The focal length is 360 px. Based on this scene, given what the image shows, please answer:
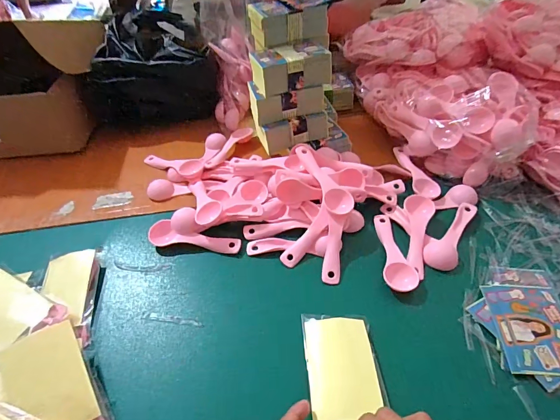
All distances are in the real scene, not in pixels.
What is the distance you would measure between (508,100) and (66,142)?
2.133 feet

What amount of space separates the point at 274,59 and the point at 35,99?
14.20 inches

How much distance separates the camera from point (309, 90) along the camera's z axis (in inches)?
18.44

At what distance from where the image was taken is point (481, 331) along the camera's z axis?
352 millimetres

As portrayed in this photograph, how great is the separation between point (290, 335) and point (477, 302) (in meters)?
0.199

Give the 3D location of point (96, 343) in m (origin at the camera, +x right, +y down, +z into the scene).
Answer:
(-0.183, 0.134, 0.357)

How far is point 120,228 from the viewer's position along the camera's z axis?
465mm

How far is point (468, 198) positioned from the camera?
470 millimetres

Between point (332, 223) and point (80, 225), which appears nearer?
point (332, 223)

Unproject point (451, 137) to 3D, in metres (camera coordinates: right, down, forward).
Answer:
(0.228, -0.095, 0.472)

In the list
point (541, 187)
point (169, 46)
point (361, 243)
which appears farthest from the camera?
point (169, 46)

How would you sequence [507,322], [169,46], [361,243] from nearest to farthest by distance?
1. [507,322]
2. [361,243]
3. [169,46]

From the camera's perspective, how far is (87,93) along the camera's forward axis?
0.555m

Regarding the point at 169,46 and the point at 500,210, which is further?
the point at 169,46

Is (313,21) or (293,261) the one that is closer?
(293,261)

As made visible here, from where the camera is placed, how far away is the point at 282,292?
399mm

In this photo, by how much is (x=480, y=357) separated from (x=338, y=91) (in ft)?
1.501

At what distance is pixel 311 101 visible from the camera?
0.477 m

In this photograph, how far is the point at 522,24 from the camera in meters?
0.510

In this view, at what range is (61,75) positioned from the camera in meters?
0.529

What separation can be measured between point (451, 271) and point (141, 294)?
1.148 feet

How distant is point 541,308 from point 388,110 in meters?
0.319

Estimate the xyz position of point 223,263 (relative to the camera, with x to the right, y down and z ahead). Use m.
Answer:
(-0.067, 0.063, 0.423)
